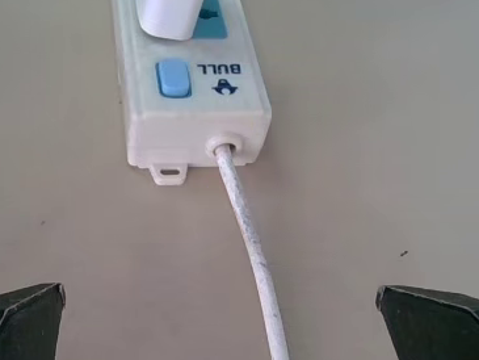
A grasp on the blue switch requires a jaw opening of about 0.013 m.
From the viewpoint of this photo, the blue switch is 0.203 m away.
